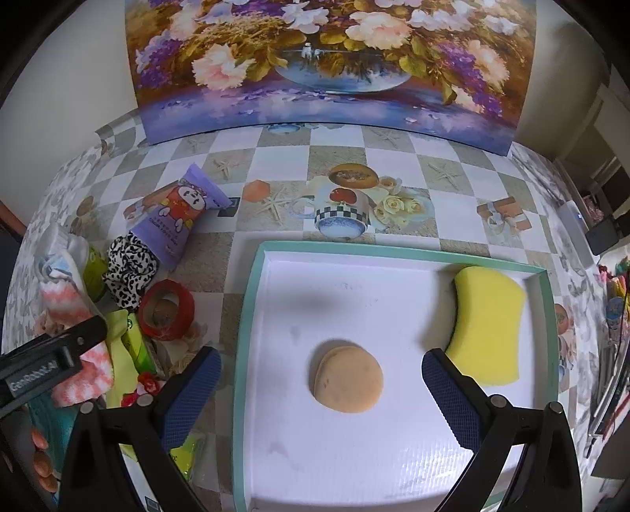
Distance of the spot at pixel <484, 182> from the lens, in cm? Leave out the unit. 24.5
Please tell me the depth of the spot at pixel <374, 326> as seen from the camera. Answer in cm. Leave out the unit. 18.4
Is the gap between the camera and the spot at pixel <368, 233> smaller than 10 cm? no
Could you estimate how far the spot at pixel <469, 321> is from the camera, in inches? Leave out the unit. 6.2
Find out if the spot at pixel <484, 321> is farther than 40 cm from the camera no
